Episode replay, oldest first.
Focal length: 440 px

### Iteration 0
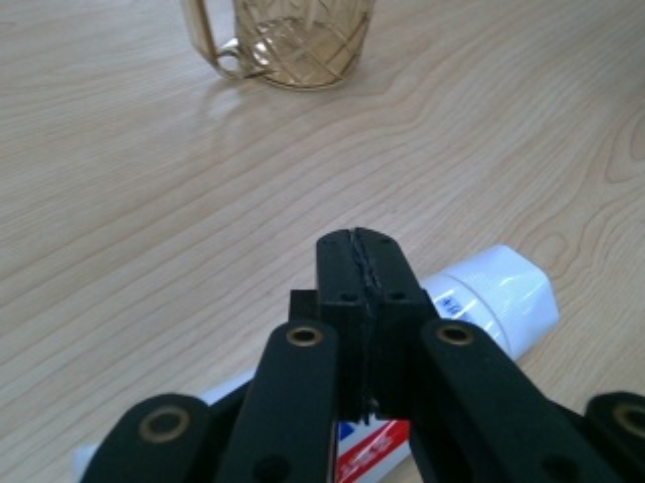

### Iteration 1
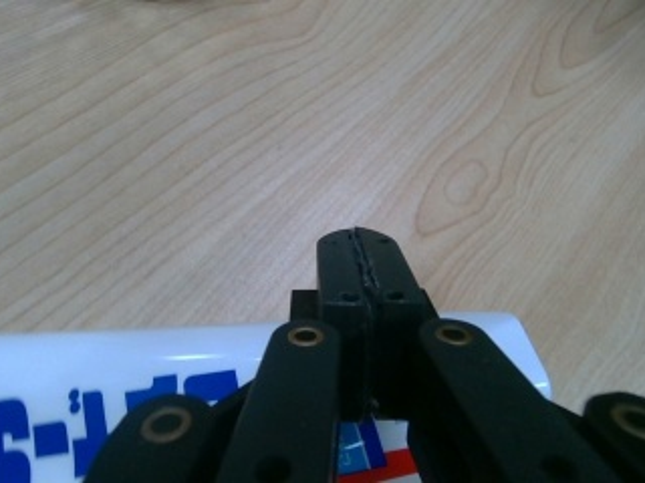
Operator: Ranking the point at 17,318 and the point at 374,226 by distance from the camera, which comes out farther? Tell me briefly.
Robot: The point at 374,226 is further.
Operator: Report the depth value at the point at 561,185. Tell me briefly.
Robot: Close to 0.179 m.
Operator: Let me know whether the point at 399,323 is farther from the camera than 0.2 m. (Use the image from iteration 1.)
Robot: No.
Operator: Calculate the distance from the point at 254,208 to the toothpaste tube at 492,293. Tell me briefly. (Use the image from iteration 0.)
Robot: roughly 0.102 m
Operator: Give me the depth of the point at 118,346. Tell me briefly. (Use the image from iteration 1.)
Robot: That's 0.093 m.
